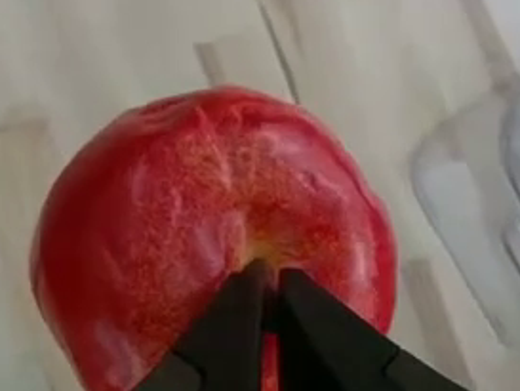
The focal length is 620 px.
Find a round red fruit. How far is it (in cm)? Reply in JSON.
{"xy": [185, 235], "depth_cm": 11.4}
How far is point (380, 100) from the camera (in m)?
0.361
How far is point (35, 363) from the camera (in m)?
0.325
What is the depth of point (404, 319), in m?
0.358
